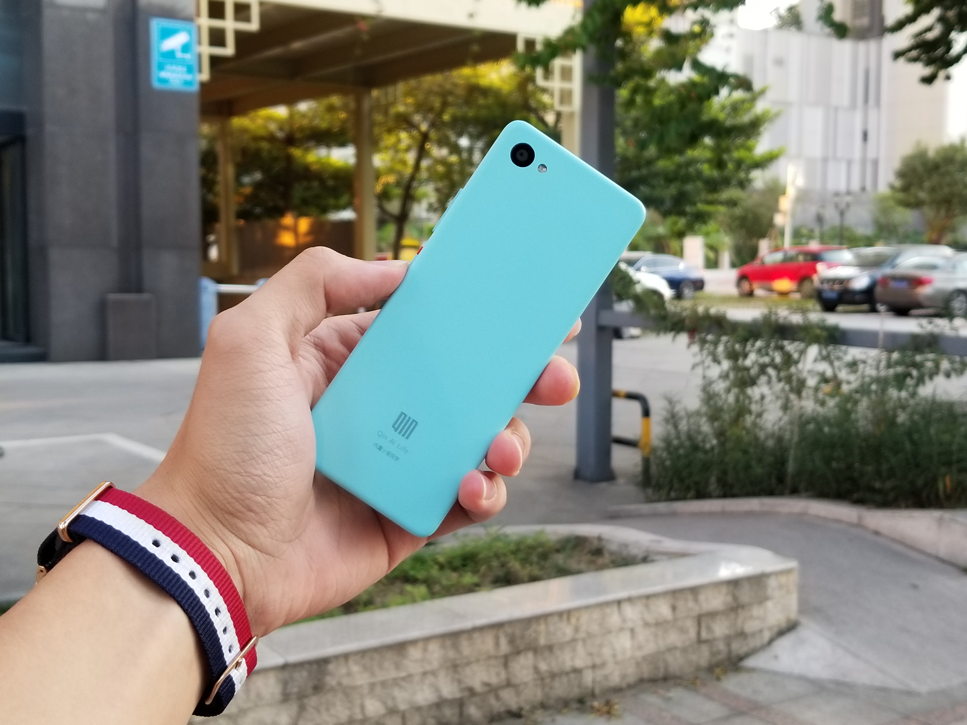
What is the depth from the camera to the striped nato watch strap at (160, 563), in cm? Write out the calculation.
Edge pixels: (76, 511), (248, 675)
Real span across the view ≈ 7.3 cm
Span in the image = √((248 - 76)² + (675 - 511)²) = 238 px
Focal length ≈ 730 px
Distance from the camera = focal length × real span / span in the image = 730 × 7.3 / 238 = 22.4 cm
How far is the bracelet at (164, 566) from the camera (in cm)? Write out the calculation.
Edge pixels: (76, 513), (247, 676)
Real span across the view ≈ 7.2 cm
Span in the image = √((247 - 76)² + (676 - 513)²) = 236 px
Distance from the camera = focal length × real span / span in the image = 730 × 7.2 / 236 = 22.3 cm
